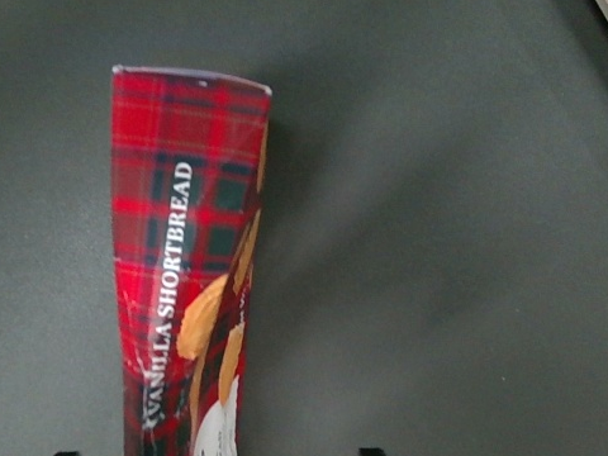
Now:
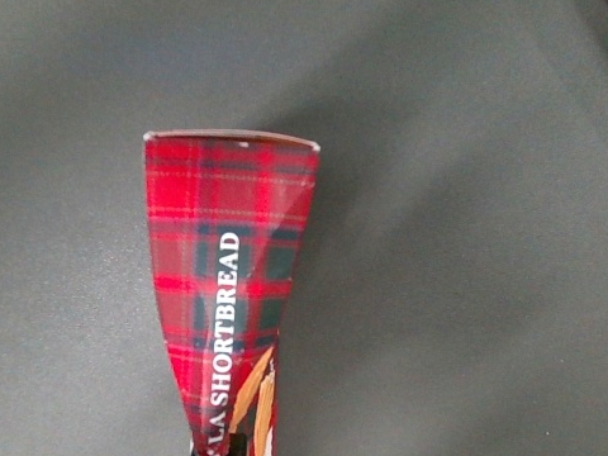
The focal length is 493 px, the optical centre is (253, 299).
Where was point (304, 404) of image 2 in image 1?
[276, 353]
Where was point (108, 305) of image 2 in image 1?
[87, 259]
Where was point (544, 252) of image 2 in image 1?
[502, 208]
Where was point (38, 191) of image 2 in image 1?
[16, 147]
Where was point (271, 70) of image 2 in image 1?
[243, 27]
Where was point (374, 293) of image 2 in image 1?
[342, 246]
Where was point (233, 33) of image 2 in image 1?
out of view
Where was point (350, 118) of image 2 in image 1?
[319, 76]
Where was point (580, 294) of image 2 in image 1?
[535, 248]
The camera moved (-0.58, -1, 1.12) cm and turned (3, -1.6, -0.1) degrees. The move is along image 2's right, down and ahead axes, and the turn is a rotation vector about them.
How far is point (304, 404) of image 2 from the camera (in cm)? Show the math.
Match in image 1: (276, 353)
Lens distortion: small
Without the rotation = (276, 353) rotated by (-3, 1.6, 0.1) degrees = (290, 379)
Parallax in y = 379 - 404 = -25 px
Pixels from centre = 379 - 299 = 80 px
Depth = (focal length × move down - pixels from centre × move ahead) / parallax = (493 × (-1) - 80 × 1.12) / (-25) = (-493 - 89.6) / (-25) = -582.6 / (-25) = 23.3 cm
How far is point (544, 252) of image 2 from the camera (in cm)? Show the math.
Match in image 1: (502, 208)
Lens distortion: small
Without the rotation = (502, 208) rotated by (-3, 1.6, 0.1) degrees = (518, 234)
Parallax in x = 518 - 544 = -26 px
Pixels from centre = 518 - 253 = 265 px
Depth = (focal length × move right - pixels from centre × move ahead) / parallax = (493 × (-0.58) - 265 × 1.12) / (-26) = (-285.94 - 296.8) / (-26) = -582.74 / (-26) = 22.4 cm
